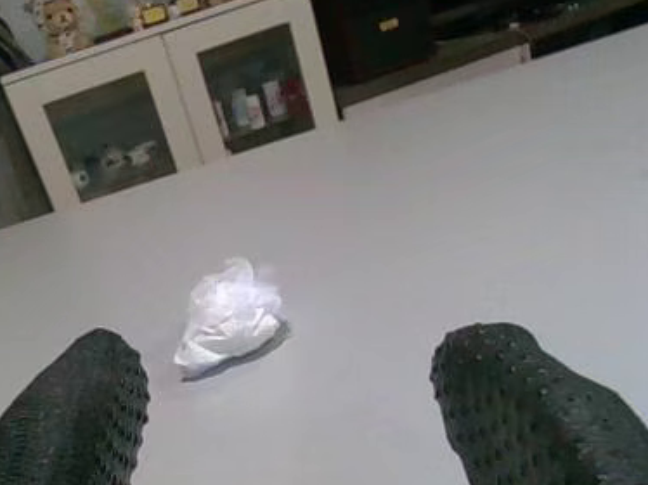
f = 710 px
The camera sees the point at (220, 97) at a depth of 1340 mm.
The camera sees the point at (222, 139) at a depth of 1345 mm.
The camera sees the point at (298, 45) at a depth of 1346 mm.
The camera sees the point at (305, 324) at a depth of 392 mm.
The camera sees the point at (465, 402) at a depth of 98 mm.
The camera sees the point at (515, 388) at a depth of 83 mm.
